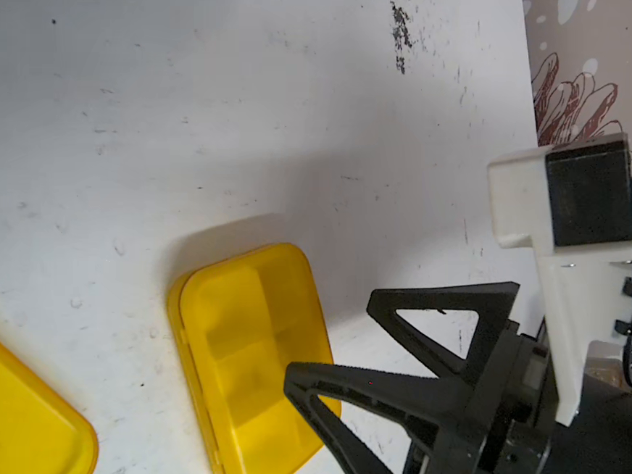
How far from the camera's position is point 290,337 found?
0.776 feet

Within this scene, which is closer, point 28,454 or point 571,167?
point 571,167

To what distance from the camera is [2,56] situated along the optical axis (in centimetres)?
18.0

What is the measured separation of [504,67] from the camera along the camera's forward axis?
508 mm

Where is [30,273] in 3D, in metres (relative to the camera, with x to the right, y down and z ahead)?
(-0.095, 0.012, 0.179)

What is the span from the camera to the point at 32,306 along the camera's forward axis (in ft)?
0.58

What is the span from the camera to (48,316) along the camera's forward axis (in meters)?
0.18

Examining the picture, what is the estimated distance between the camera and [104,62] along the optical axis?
0.670 ft

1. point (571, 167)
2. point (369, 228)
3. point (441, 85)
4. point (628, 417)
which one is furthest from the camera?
point (441, 85)

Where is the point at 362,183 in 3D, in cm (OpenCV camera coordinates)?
(3.1, -3.2, 31.1)

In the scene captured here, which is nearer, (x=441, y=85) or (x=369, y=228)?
(x=369, y=228)

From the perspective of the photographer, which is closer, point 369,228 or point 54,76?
point 54,76

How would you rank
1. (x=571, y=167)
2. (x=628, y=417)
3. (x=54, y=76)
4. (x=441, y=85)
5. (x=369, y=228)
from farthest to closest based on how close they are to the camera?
1. (x=441, y=85)
2. (x=369, y=228)
3. (x=54, y=76)
4. (x=628, y=417)
5. (x=571, y=167)

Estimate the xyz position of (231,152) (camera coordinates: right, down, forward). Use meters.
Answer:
(-0.038, -0.037, 0.243)

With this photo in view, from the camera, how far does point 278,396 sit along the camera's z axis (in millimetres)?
228

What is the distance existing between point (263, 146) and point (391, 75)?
0.13 metres

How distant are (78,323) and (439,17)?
350mm

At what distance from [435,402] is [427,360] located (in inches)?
4.18

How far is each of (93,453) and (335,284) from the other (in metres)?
0.15

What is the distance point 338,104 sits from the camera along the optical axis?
0.992 feet

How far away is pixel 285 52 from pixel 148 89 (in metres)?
0.09

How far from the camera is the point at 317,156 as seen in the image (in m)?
0.29

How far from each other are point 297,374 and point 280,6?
7.29 inches
